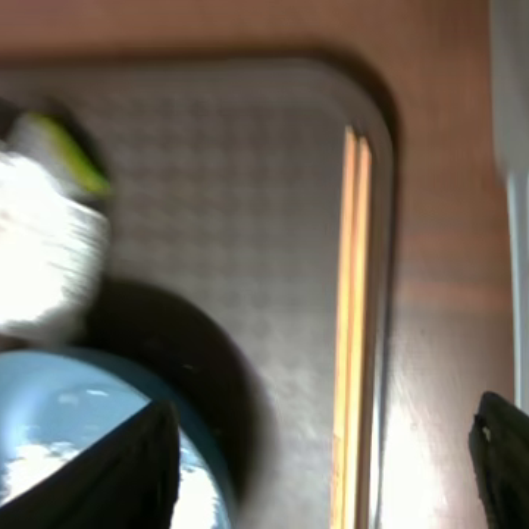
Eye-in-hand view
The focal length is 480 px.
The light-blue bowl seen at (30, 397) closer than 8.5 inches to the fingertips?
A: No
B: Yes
A: No
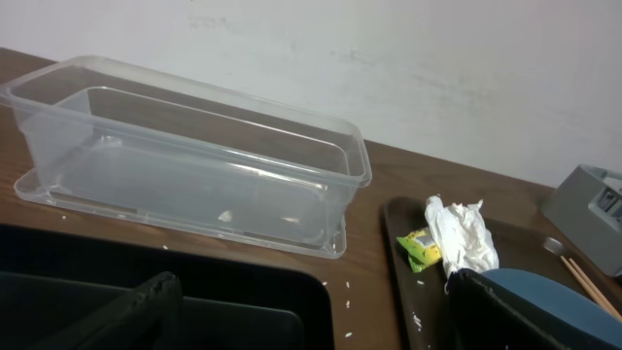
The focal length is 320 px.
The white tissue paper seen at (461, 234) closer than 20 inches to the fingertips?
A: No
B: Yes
B: Yes
